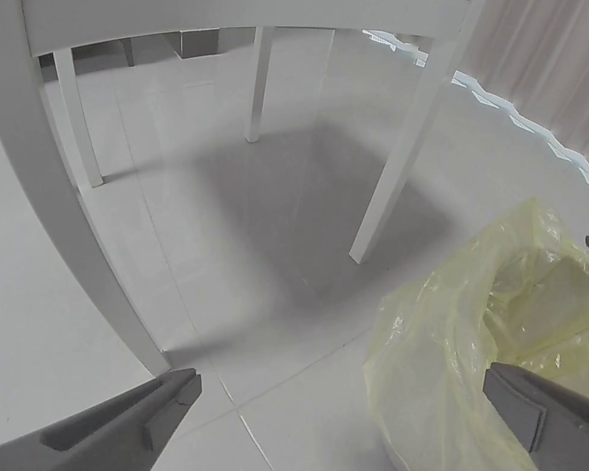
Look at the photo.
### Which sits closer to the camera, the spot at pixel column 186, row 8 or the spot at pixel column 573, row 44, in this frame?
spot at pixel column 186, row 8

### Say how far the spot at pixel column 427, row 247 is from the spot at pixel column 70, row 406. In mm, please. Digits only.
593

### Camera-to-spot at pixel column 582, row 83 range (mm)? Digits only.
853

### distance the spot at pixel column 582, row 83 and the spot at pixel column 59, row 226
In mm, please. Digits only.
1590

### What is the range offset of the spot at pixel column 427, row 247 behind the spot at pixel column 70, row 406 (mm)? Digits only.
241

